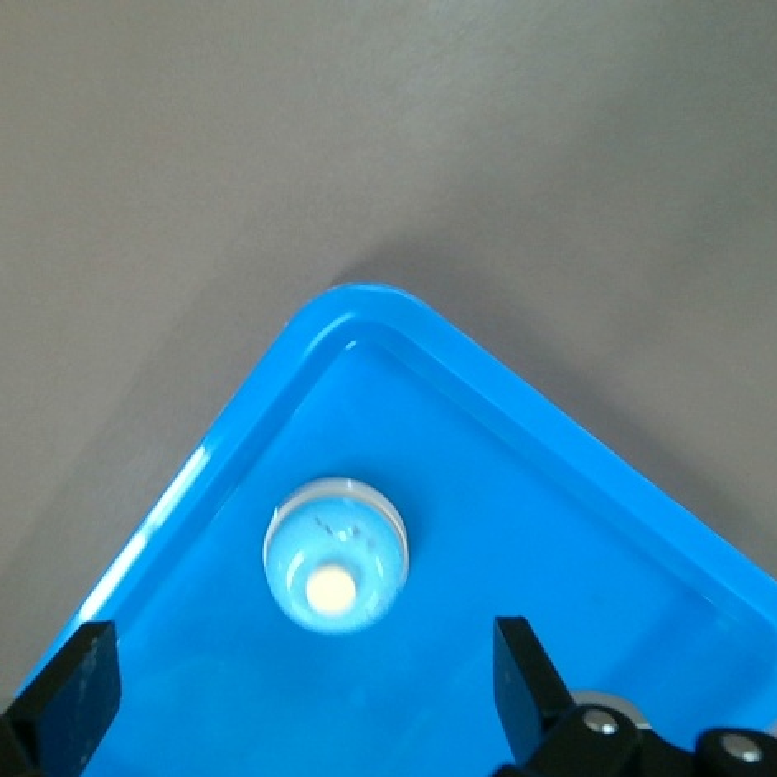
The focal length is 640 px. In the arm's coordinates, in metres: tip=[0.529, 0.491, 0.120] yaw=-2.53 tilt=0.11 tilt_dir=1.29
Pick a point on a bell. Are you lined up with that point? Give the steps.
Bell: pixel (339, 558)
Going straight down, the gripper lands at: (338, 500)
Error right in the picture ≈ 0.001 m
Error up in the picture ≈ -0.019 m
Picture right, in the arm's axes = (cos(yaw), sin(yaw)) = (cos(-2.53), sin(-2.53)) = (-0.819, -0.574)
Picture up, in the arm's axes = (-sin(yaw), cos(yaw)) = (0.574, -0.819)
Move = error right * picture right + error up * picture up = 0.001 * (-0.819, -0.574) + (-0.019) * (0.574, -0.819) = (-0.012, 0.015) m
Target = tip + move = (0.529, 0.491) + (-0.012, 0.015) = (0.517, 0.506) m
Length of the move = sqrt((-0.012)^2 + 0.015^2) = 0.019 m
Lined up (within 0.02 m)? 0.019 < 0.02, so yes
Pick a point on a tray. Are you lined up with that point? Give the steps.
Tray: pixel (558, 429)
Going straight down, the gripper lands at: (338, 500)
Error right in the picture ≈ 0.087 m
Error up in the picture ≈ 0.030 m
Picture right, in the arm's axes = (cos(yaw), sin(yaw)) = (cos(-2.53), sin(-2.53)) = (-0.819, -0.574)
Picture up, in the arm's axes = (-sin(yaw), cos(yaw)) = (0.574, -0.819)
Move = error right * picture right + error up * picture up = 0.087 * (-0.819, -0.574) + 0.030 * (0.574, -0.819) = (-0.054, -0.075) m
Target = tip + move = (0.529, 0.491) + (-0.054, -0.075) = (0.475, 0.416) m
Length of the move = sqrt((-0.054)^2 + (-0.075)^2) = 0.092 m
Lined up (within 0.02 m)? 0.092 >= 0.02, so no
